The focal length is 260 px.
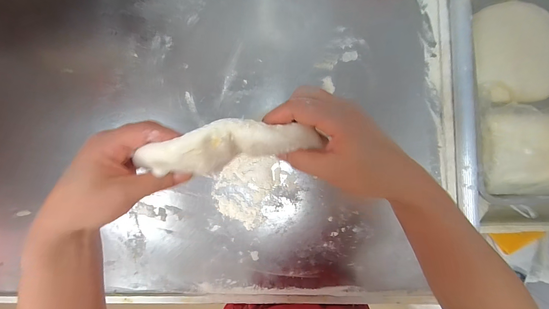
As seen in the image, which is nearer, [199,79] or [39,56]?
[199,79]

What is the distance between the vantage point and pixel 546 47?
482 millimetres

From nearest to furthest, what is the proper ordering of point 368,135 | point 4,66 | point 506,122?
point 368,135, point 506,122, point 4,66

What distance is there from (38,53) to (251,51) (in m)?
0.815

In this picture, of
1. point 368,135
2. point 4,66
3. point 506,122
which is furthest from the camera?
point 4,66

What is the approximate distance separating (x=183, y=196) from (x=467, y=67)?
0.579m

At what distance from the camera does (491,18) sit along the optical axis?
503mm

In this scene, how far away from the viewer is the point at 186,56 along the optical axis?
521 mm

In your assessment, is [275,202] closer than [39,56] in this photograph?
Yes

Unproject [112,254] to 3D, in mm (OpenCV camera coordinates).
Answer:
(-334, 207, 535)

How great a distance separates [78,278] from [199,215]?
293 mm

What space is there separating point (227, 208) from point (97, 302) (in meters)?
0.276

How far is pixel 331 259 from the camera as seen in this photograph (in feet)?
1.635

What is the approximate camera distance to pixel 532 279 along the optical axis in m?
0.745

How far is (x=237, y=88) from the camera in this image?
51.0 centimetres

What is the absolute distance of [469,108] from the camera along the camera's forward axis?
0.454 metres

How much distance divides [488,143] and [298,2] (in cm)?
44.8

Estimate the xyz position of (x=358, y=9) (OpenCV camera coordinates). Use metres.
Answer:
(0.154, -0.265, 0.476)

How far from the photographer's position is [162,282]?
0.532m

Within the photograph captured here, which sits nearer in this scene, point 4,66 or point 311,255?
point 311,255

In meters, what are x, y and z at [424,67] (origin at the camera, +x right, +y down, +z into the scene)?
(0.280, -0.162, 0.485)

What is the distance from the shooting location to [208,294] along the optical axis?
513 mm

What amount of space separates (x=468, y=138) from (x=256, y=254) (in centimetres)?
44.2
